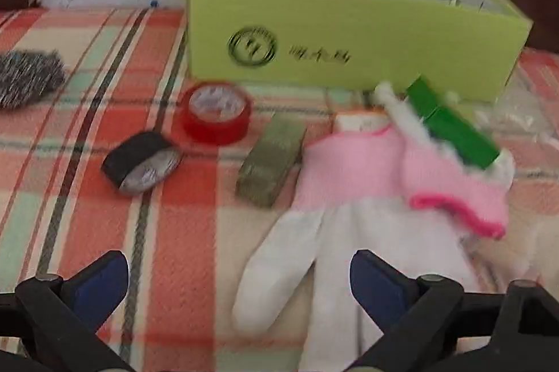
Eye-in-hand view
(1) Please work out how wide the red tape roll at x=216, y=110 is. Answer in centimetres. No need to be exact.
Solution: That'd be about 5 cm.
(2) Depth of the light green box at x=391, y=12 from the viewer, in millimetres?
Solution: The light green box at x=391, y=12 sits about 280 mm away.
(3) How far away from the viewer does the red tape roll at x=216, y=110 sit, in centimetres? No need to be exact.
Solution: 28 cm, roughly.
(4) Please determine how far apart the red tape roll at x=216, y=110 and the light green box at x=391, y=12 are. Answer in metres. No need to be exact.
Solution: Looks like 0.14 m.
